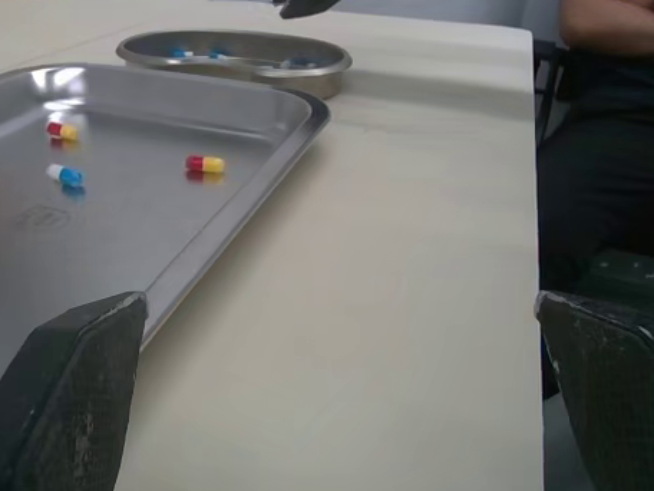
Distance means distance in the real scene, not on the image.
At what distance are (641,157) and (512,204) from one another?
0.767 metres

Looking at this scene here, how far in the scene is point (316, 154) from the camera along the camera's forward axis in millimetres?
328

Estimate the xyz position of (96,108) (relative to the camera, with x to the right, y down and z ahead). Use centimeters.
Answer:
(-14.9, -8.9, 35.9)

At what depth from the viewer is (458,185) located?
1.004 ft

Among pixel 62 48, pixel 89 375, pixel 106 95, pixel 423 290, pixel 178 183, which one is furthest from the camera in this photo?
pixel 62 48

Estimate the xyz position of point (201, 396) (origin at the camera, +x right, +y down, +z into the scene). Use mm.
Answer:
(-38, 46, 169)

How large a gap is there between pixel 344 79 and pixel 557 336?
385mm

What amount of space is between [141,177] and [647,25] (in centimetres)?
104.8

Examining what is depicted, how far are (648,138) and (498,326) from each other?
89.3 centimetres

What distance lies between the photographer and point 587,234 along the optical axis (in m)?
0.946

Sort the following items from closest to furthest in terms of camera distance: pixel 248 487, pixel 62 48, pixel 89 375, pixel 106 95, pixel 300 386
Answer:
pixel 89 375 < pixel 248 487 < pixel 300 386 < pixel 106 95 < pixel 62 48

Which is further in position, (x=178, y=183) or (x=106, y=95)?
(x=106, y=95)

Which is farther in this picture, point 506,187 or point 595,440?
point 506,187

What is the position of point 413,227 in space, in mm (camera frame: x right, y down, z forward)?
(40, -8, 265)

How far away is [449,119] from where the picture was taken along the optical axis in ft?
1.293

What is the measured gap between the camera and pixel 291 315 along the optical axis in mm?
205

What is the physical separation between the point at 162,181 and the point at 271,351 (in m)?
0.134

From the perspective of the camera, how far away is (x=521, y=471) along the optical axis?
6.15 inches

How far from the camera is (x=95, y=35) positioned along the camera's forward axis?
1.757ft

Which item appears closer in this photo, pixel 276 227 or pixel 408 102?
pixel 276 227

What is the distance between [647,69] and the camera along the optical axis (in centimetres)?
104.3

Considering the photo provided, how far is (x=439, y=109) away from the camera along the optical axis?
410 mm

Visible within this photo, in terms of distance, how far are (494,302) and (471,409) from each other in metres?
0.060
